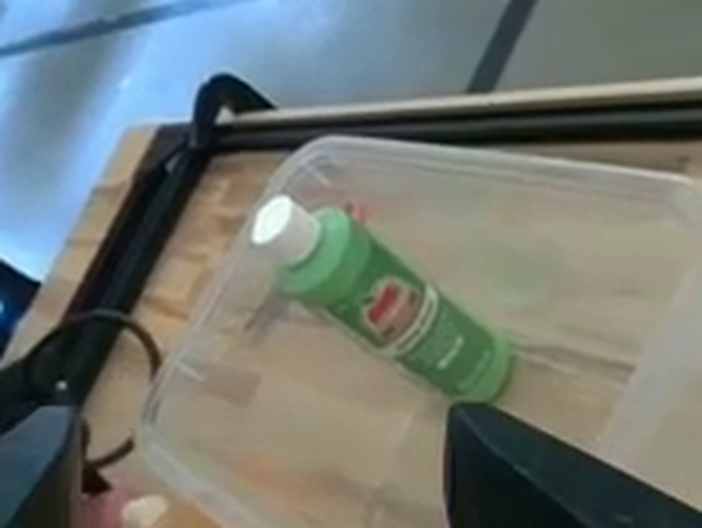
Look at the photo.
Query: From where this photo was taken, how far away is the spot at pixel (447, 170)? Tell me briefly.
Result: Measured from the camera, the spot at pixel (447, 170) is 46.6 cm away.
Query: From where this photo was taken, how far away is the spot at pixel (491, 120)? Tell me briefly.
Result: Measured from the camera, the spot at pixel (491, 120) is 67.8 cm away.
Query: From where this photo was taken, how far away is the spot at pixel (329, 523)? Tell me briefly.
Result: Measured from the camera, the spot at pixel (329, 523) is 59.4 cm away.
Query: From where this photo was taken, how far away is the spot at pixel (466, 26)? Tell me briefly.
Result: Measured from the camera, the spot at pixel (466, 26) is 227.0 cm away.
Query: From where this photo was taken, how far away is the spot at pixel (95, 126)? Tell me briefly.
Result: Measured from the camera, the spot at pixel (95, 126) is 335.8 cm away.
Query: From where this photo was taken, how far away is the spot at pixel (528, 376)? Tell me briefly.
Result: Measured from the camera, the spot at pixel (528, 376) is 56.1 cm away.
